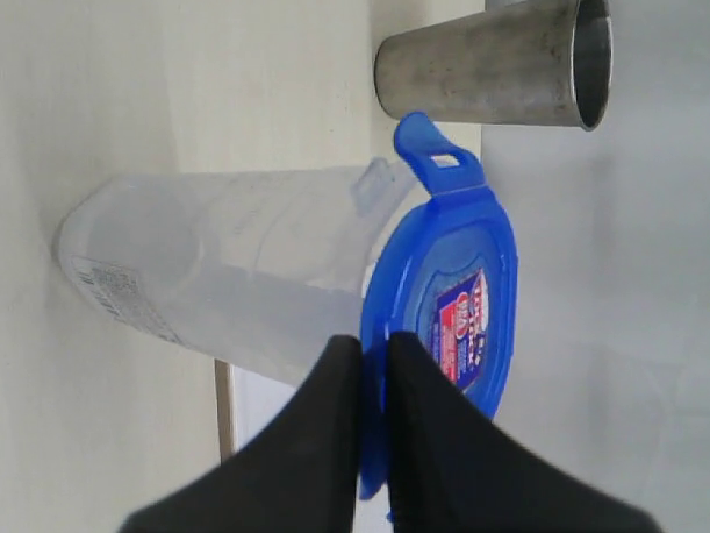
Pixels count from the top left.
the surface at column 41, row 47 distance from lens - 239 millimetres
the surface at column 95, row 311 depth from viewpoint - 270 millimetres
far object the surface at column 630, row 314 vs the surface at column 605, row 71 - The surface at column 630, row 314
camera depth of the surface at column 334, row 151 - 408 millimetres
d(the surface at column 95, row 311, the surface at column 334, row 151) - 202 millimetres
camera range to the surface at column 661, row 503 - 552 millimetres
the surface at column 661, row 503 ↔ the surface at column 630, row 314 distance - 181 millimetres
